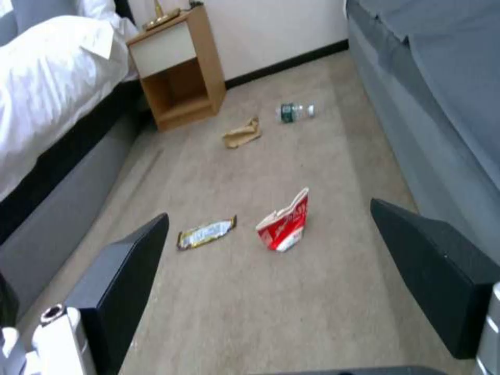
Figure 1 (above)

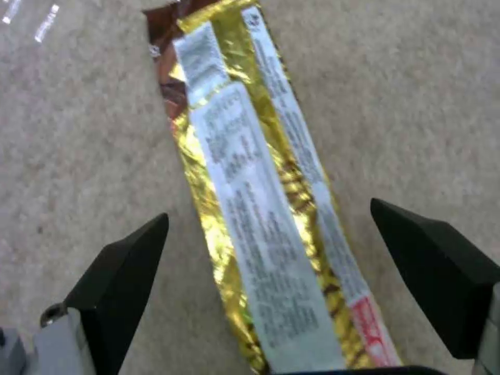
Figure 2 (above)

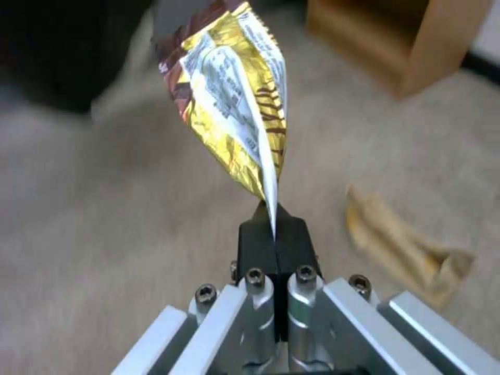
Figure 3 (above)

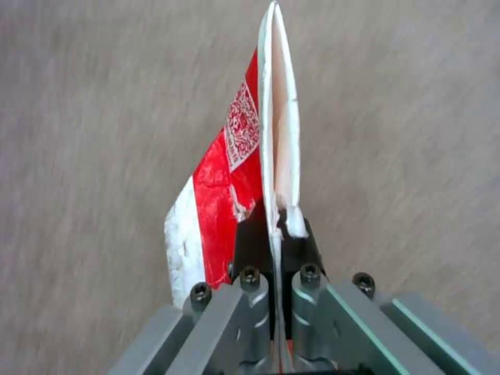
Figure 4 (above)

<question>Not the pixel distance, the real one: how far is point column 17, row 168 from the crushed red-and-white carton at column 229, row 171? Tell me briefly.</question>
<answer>Roughly 16.1cm in a straight line.</answer>
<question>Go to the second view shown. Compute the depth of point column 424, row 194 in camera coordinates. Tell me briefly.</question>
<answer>Depth: 13.3cm.</answer>
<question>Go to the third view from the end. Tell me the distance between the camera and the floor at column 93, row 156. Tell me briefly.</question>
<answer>Depth: 14.0cm.</answer>
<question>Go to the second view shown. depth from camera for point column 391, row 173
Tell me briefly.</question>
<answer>13.5cm from the camera.</answer>
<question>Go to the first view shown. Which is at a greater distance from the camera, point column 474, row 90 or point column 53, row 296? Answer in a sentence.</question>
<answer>Point column 53, row 296 is more distant.</answer>
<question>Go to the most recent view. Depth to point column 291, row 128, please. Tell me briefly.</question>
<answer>Depth: 11.2cm.</answer>
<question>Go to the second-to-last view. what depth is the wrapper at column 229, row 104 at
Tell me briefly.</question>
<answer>About 13.5cm from the camera.</answer>
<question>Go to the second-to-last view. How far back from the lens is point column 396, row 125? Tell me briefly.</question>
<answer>67.2cm or so.</answer>
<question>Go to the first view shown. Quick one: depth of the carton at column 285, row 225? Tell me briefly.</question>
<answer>Looks like 69.9cm.</answer>
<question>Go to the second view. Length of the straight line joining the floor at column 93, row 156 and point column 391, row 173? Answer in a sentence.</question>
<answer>The distance is about 16.1cm.</answer>
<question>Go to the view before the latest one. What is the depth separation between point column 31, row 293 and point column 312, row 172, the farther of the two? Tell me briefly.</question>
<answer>Roughly 17.4cm farther from the camera.</answer>
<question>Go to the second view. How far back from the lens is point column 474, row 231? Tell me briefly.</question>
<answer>Approximately 13.0cm.</answer>
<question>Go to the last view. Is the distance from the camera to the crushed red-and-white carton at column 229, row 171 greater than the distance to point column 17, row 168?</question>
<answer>no</answer>
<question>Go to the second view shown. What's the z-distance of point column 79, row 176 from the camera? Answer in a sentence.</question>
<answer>It's 13.9cm away.</answer>
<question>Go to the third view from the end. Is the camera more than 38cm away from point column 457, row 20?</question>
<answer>no</answer>
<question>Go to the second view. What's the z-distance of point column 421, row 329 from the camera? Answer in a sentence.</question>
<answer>Its depth is about 11.9cm.</answer>
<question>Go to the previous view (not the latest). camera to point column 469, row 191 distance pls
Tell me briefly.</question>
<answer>Maybe 54.3cm.</answer>
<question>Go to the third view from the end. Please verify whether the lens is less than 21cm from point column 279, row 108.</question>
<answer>yes</answer>
